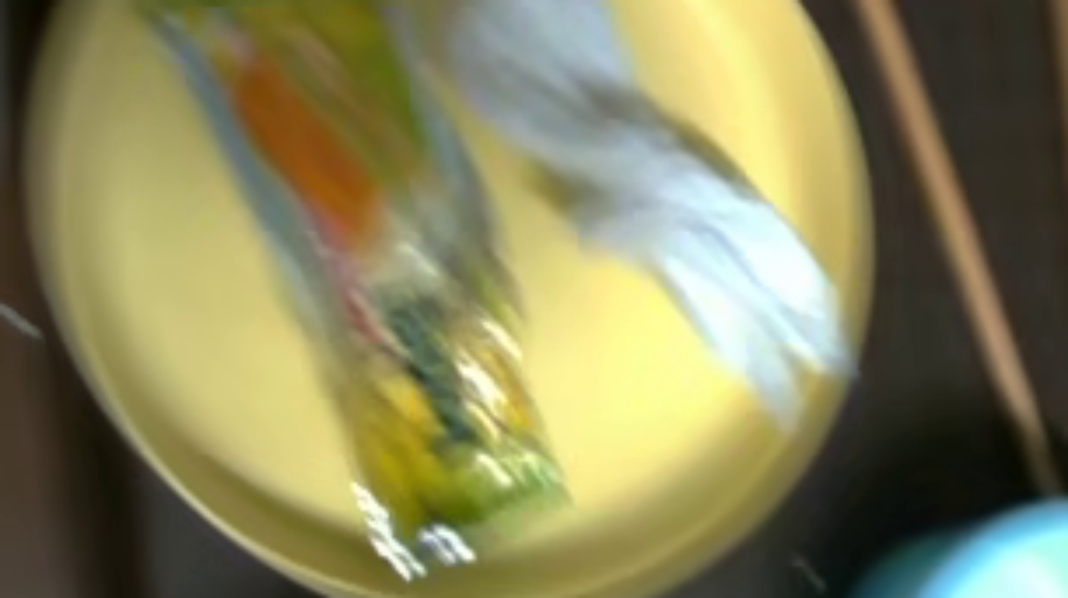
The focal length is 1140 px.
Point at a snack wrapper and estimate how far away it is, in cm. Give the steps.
Location: (288, 29)
Edge pixels: (292, 286), (486, 205)
Span in pixels = sqrt((486 - 292)**2 + (286 - 205)**2) = 210 px
Actual span ~ 4.8 cm
Depth = focal length * actual span / span in pixels = 1140 * 4.8 / 210 = 26.1 cm
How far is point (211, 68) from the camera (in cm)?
23.6
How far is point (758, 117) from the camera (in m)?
0.291
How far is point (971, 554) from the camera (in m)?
0.270
